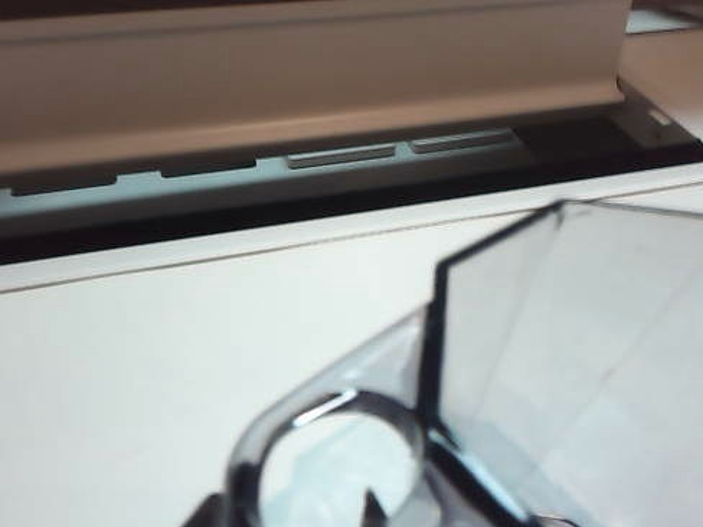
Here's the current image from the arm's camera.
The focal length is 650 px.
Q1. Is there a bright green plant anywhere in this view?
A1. No, there is no plant in the view.

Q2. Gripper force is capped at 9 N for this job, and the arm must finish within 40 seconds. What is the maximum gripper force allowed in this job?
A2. 9 N

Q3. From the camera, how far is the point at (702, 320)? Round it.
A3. Estimated at 10 inches.

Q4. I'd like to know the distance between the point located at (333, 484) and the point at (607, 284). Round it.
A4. About 5 inches apart.

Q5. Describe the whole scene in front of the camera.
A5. A plain white surface fills much of the view, with a beige panel running across the top and a dark gap with slots between them. In the foreground at the lower right are clear, dark-edged pieces, including a rounded ring. The image is somewhat blurry.

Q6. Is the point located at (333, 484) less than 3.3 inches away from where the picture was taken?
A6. No

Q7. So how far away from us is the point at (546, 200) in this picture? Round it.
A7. Looks like 12 inches.

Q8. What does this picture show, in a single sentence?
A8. It shows a close, slightly blurry view of a white surface below a beige panel, with clear, dark-edged parts in the foreground.

